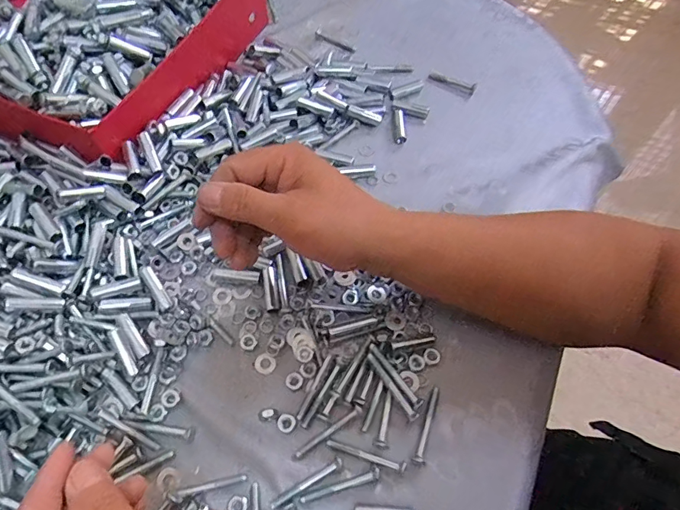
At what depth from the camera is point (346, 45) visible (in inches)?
21.96

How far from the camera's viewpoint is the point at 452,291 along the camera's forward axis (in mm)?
336

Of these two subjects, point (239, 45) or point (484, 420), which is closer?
point (484, 420)

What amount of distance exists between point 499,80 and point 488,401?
35.4cm

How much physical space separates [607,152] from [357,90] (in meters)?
0.265

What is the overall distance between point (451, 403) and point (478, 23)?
458 mm

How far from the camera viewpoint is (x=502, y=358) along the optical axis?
1.215ft

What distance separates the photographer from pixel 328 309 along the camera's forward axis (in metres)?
0.376

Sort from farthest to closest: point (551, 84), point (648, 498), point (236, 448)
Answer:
1. point (551, 84)
2. point (648, 498)
3. point (236, 448)

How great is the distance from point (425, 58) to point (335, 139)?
164 mm

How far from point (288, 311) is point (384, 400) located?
0.334 feet

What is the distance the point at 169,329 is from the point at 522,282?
268 millimetres

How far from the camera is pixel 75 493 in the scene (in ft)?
0.712

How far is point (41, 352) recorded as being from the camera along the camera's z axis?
32.8 centimetres

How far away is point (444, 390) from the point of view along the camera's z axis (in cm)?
34.9

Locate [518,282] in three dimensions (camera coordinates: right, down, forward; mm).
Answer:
(124, 19, 330)

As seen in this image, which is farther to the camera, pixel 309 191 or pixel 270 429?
pixel 270 429

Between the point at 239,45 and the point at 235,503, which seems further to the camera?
the point at 239,45

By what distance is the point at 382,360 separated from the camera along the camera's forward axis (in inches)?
13.68

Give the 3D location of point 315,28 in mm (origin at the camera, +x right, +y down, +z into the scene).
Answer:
(-31, -279, 567)

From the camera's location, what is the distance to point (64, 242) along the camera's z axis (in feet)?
1.213

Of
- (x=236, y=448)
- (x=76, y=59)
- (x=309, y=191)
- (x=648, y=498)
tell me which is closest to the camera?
(x=309, y=191)

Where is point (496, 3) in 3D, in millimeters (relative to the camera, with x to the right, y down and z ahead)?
(196, -316, 592)
